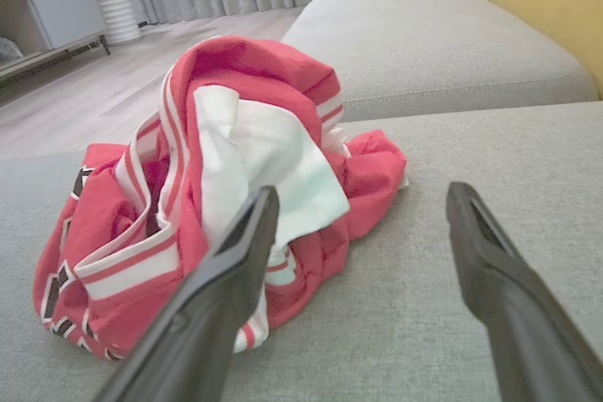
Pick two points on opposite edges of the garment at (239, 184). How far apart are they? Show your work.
Actual size: about 19.7 cm
Opposite edges: (76, 343), (339, 87)
Size in pixels = sqrt((339 - 76)^2 + (343 - 87)^2) = 367 px
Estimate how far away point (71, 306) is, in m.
0.200
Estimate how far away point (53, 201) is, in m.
0.350
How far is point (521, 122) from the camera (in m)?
0.389
